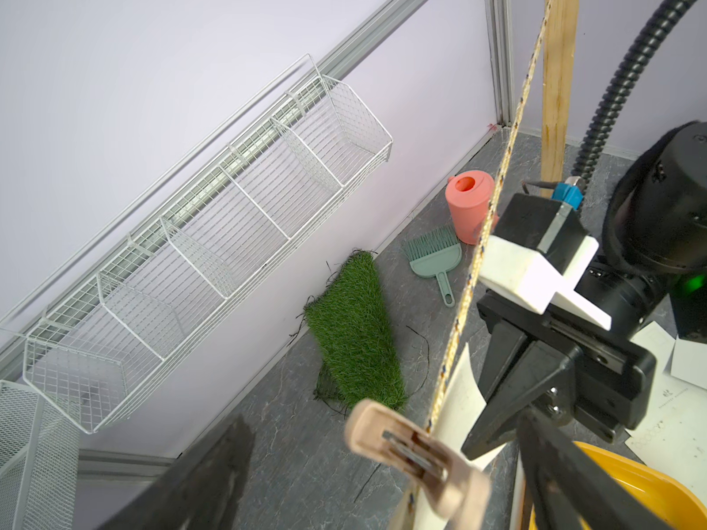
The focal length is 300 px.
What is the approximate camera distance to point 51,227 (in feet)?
1.410

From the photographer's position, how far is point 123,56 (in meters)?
0.382

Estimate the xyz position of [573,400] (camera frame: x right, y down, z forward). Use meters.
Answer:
(0.143, 0.083, 0.184)

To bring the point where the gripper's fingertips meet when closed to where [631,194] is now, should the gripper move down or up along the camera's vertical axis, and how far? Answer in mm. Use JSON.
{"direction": "up", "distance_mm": 87}

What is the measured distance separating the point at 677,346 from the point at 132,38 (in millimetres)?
822

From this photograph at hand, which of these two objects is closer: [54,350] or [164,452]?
[54,350]

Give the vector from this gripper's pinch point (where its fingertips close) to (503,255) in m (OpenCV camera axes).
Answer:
(0.066, -0.054, 0.046)

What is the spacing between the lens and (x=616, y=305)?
0.181 m

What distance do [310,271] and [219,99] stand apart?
0.358 metres

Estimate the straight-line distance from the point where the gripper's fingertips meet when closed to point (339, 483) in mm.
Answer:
529

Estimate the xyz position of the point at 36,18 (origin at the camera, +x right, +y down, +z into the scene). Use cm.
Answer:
(-33.2, -24.3, 33.9)

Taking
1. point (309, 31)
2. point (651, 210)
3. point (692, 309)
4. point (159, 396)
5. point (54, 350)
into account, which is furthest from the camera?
point (159, 396)

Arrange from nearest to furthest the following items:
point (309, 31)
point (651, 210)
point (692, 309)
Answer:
1. point (651, 210)
2. point (692, 309)
3. point (309, 31)

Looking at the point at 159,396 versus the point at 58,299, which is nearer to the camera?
the point at 58,299

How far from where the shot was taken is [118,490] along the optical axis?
2.085 ft

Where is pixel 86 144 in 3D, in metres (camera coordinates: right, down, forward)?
(-0.335, -0.143, 0.404)

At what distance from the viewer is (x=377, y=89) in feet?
1.889

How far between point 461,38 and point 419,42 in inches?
4.65

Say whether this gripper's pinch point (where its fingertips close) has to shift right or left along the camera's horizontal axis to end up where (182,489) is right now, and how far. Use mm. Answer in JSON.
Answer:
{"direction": "left", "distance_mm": 47}

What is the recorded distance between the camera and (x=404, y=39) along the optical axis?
55.5 cm

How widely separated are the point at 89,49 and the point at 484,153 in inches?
30.27

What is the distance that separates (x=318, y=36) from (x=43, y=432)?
0.656 meters

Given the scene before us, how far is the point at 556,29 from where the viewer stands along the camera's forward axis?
26.8cm

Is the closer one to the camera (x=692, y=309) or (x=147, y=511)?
(x=147, y=511)

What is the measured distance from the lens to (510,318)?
19.7cm

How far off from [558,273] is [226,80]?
19.18 inches

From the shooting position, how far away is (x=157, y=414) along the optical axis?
0.662m
